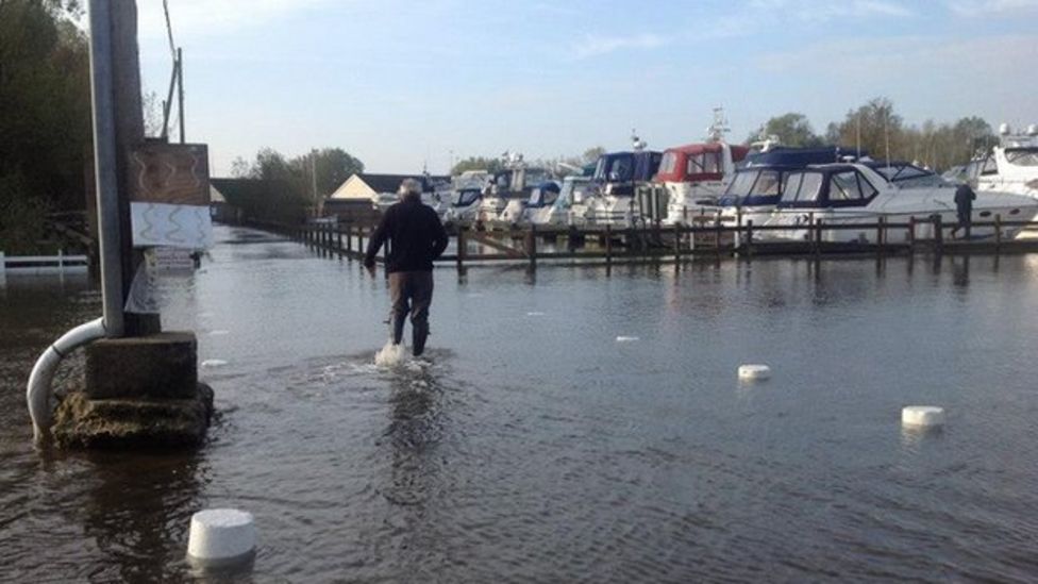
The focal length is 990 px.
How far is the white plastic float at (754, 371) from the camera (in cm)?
882.8
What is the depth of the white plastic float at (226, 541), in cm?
454.7
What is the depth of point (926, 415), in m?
6.95
